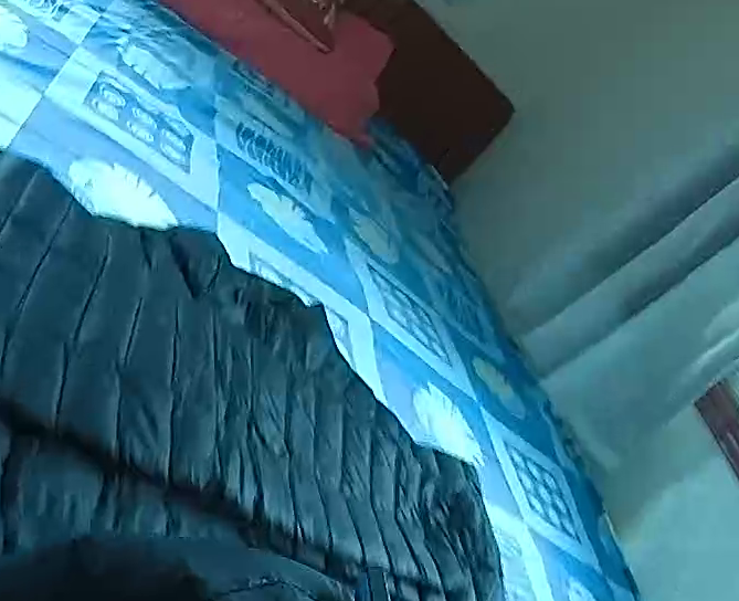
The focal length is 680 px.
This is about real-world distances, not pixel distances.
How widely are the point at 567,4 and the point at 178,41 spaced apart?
140.1 cm

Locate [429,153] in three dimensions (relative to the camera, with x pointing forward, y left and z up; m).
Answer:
(2.151, -0.193, 0.479)

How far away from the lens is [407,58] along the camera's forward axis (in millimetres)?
1988

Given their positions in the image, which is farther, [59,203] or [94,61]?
[94,61]

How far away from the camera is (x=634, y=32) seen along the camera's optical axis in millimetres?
1972

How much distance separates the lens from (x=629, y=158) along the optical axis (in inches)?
65.32

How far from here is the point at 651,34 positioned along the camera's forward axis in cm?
188.6

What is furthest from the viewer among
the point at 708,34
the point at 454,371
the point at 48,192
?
the point at 708,34

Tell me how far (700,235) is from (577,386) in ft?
1.260

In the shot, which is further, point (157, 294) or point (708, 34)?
point (708, 34)

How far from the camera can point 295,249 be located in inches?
34.99

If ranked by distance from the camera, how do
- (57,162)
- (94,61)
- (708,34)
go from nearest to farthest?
(57,162) < (94,61) < (708,34)

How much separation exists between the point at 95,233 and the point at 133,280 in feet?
0.152

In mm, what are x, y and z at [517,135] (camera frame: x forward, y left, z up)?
(2109, -474, 541)

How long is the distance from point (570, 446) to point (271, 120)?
852mm

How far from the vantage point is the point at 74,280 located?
1.378ft

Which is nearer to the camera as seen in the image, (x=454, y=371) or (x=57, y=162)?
(x=57, y=162)

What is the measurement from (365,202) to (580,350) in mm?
508

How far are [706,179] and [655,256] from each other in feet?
0.723

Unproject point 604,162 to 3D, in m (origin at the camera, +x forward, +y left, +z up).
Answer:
(1.726, -0.627, 0.386)

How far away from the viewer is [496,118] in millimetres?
2166

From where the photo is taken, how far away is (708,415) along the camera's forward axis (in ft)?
3.719

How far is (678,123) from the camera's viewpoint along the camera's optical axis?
62.64 inches
